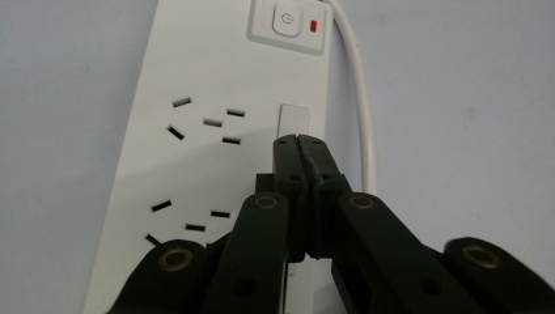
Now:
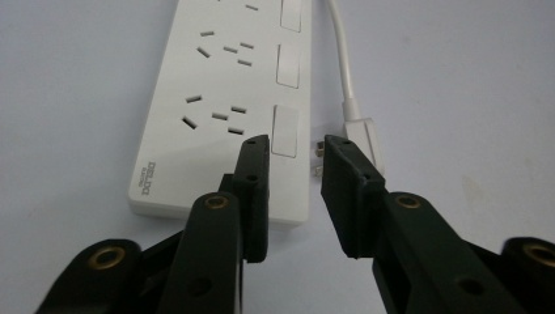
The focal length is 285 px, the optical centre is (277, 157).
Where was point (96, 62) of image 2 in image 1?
[25, 238]
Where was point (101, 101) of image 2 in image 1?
[30, 300]
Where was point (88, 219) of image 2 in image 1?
out of view
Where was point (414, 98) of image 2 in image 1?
[472, 212]
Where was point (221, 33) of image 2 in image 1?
[185, 199]
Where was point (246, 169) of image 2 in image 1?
on the gripper
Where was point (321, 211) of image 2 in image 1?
out of view
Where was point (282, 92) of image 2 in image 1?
hidden
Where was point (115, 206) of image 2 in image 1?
out of view
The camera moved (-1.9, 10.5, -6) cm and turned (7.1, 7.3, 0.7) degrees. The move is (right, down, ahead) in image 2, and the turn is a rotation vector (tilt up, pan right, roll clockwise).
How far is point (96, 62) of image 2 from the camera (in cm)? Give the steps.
In image 1: (25, 238)
Lens distortion: small
With the camera's turn undone = (25, 238) rotated by (-7.1, -7.3, -0.7) degrees = (-63, 297)
Shift in y = 297 - 62 = 235 px
Pixels from centre = 297 - 157 = 140 px
Depth = (focal length * move down - pixels from centre * move ahead) / shift = (285 * 10.5 - 140 * (-6)) / 235 = (2992.5 - (-840)) / 235 = 3832.5 / 235 = 16.3 cm
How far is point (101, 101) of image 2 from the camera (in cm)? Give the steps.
In image 1: (30, 300)
Lens distortion: small
With the camera's turn undone = (30, 300) rotated by (-7.1, -7.3, -0.7) degrees = (-65, 377)
Shift in y = 377 - 101 = 276 px
Pixels from centre = 377 - 157 = 220 px
Depth = (focal length * move down - pixels from centre * move ahead) / shift = (285 * 10.5 - 220 * (-6)) / 276 = (2992.5 - (-1320)) / 276 = 4312.5 / 276 = 15.6 cm
